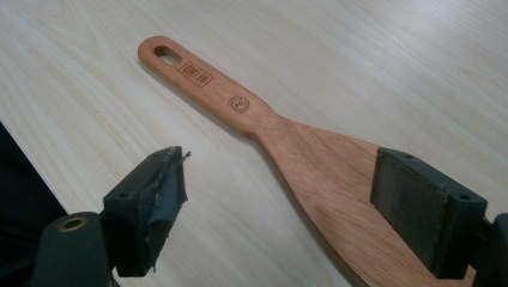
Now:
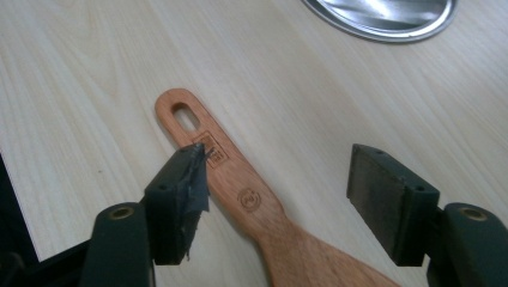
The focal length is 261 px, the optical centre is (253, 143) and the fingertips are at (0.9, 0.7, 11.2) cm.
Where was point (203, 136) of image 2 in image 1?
[187, 66]
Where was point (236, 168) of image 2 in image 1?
[221, 83]
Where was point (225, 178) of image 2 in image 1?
[214, 92]
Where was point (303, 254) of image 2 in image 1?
[296, 137]
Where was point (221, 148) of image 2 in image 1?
[204, 72]
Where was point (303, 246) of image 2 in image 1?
[295, 132]
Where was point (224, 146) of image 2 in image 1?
[207, 70]
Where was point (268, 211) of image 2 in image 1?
[258, 109]
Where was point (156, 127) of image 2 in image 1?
[142, 71]
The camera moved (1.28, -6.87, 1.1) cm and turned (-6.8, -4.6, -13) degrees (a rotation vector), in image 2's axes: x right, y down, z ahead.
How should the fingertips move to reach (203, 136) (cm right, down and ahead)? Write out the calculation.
Same point in image 1: (187, 66)
Lens distortion: small
Without the rotation = (187, 66) rotated by (6.8, 4.6, 13) degrees = (229, 21)
Parallax in y = 21 − 136 = -115 px
Pixels from centre = 21 − 143 = -122 px
Depth = (focal length × move down − pixels from centre × move ahead) ÷ parallax = (261 × (-6.87) − (-122) × 1.1) ÷ (-115) = (-1793.07 − (-134.2)) ÷ (-115) = -1658.87 ÷ (-115) = 14.4 cm
Right of the camera = (x − centre x) × depth ÷ focal length = (203 − 253) × 14.4 ÷ 261 = -2.8 cm
Down from the camera = (y − centre y) × depth ÷ focal length = (136 − 143) × 14.4 ÷ 261 = -0.4 cm
Offset = (right, down, depth) − fingertips = (-2.8, -0.4, 14.4) − (0.9, 0.7, 11.2) = (-3.7, -1.1, 3.2) cm
Would closing now pinch that exact spot? no
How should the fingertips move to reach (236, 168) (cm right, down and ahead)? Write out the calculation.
Same point in image 1: (221, 83)
Lens distortion: small
Without the rotation = (221, 83) rotated by (6.8, 4.6, 13) degrees = (259, 46)
Parallax in y = 46 − 168 = -122 px
Pixels from centre = 46 − 143 = -97 px
Depth = (focal length × move down − pixels from centre × move ahead) ÷ parallax = (261 × (-6.87) − (-97) × 1.1) ÷ (-122) = (-1793.07 − (-106.7)) ÷ (-122) = -1686.37 ÷ (-122) = 13.8 cm
Right of the camera = (x − centre x) × depth ÷ focal length = (236 − 253) × 13.8 ÷ 261 = -0.9 cm
Down from the camera = (y − centre y) × depth ÷ focal length = (168 − 143) × 13.8 ÷ 261 = 1.3 cm
Offset = (right, down, depth) − fingertips = (-0.9, 1.3, 13.8) − (0.9, 0.7, 11.2) = (-1.8, 0.6, 2.6) cm
Would closing now pinch that exact spot? no
